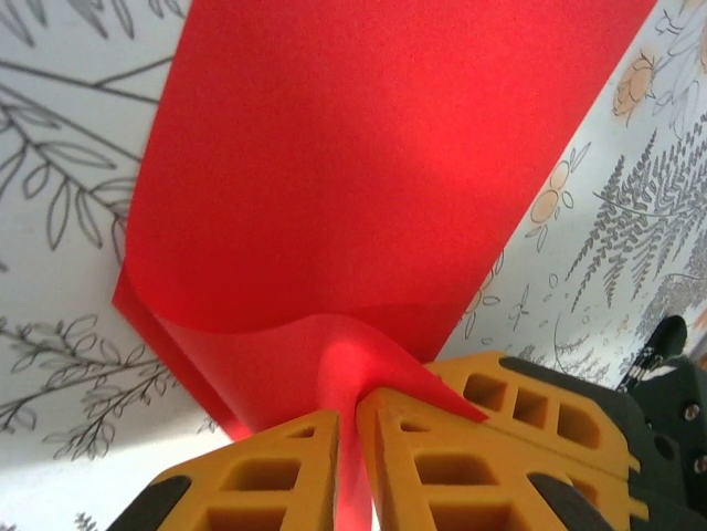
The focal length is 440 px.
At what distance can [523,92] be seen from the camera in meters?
0.102

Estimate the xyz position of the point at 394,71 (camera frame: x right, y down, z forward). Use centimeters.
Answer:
(0.8, -3.6, 7.9)

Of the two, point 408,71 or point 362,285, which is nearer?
point 408,71

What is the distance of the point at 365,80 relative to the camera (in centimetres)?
7.7

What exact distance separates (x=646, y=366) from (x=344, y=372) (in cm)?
29.5

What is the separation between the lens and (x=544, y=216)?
136mm

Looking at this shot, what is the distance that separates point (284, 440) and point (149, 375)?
0.028m

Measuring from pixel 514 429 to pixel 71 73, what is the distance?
110 millimetres

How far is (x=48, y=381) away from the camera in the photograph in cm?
7.0

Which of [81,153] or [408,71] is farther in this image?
[408,71]

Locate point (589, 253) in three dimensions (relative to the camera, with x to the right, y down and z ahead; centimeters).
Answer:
(9.5, -0.5, 17.1)

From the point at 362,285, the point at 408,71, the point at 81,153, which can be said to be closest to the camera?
the point at 81,153

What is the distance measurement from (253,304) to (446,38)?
0.064 metres

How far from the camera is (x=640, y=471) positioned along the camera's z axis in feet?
0.334

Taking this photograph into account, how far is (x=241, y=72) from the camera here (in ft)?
0.212

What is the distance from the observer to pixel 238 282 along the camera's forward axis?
0.270ft

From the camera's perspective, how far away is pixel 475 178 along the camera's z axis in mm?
107
